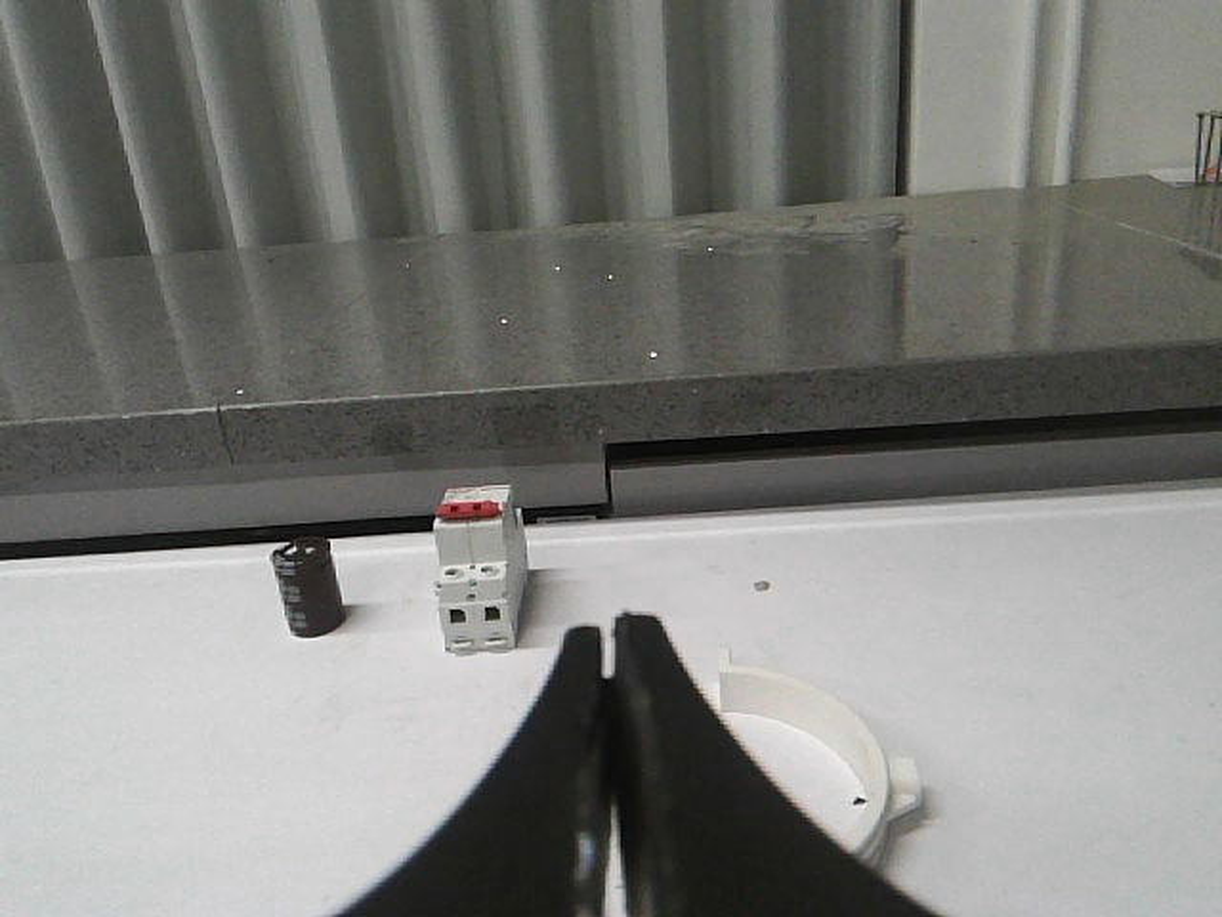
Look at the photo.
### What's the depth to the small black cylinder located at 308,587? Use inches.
19.6 inches.

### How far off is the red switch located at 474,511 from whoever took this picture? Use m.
0.474 metres.

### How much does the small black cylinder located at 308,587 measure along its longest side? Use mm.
54 millimetres.

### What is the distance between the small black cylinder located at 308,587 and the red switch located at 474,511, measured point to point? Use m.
0.103 metres.

